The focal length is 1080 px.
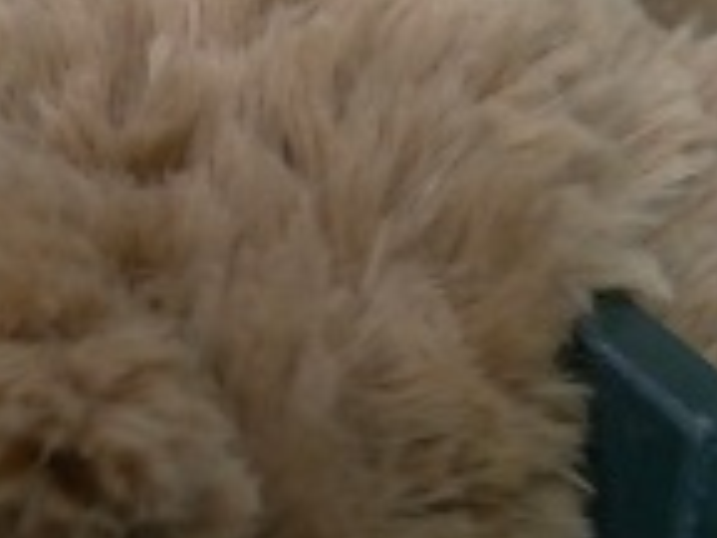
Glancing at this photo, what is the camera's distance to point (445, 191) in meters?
0.094

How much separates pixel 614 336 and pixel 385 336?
18 millimetres

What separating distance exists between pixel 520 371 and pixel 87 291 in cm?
3.5

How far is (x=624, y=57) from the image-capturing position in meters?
0.109

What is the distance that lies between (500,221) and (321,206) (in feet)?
0.050

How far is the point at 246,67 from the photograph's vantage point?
95 millimetres

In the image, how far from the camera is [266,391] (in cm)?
8.3

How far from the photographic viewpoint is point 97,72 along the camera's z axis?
93mm

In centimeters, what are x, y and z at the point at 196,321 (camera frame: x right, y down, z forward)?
(-1.3, 0.4, 8.4)

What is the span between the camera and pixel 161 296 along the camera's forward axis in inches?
3.32

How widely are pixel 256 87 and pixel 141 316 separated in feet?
0.079

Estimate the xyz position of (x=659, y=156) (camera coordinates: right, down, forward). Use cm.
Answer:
(2.6, -1.0, 10.4)

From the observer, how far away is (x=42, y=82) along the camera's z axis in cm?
9.2

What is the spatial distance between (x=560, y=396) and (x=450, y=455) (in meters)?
0.011

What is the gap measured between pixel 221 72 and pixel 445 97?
1.9cm

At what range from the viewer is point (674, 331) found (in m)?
0.100

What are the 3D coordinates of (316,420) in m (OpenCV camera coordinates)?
(-0.004, 0.012, 0.084)

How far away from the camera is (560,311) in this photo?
9.4cm
